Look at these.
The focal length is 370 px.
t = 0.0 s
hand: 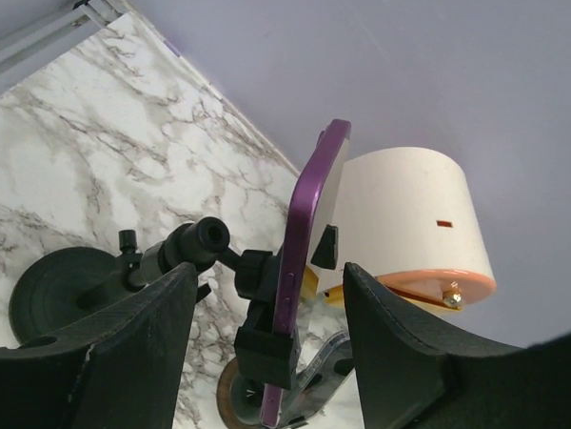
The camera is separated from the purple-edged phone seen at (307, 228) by 111 mm.
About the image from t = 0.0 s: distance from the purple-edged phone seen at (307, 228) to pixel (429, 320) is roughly 42 mm
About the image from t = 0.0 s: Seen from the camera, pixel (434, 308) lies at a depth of 506 mm.
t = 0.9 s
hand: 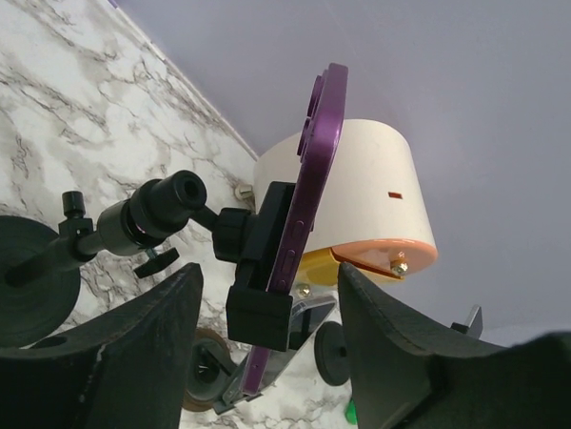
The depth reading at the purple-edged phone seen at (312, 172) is 101 mm.
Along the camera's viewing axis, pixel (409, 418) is 64 mm out.
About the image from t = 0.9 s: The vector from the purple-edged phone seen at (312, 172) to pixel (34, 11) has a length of 469 mm.
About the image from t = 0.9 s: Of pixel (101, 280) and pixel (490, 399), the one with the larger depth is pixel (101, 280).
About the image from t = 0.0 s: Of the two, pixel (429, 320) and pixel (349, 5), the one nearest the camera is pixel (429, 320).
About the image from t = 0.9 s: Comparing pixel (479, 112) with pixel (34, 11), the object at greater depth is pixel (479, 112).
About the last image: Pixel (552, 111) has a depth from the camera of 507 mm.
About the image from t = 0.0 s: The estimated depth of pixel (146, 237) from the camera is 432 mm.
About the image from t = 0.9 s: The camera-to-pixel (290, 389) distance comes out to 559 mm.
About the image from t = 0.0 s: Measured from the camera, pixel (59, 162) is 393 mm away.
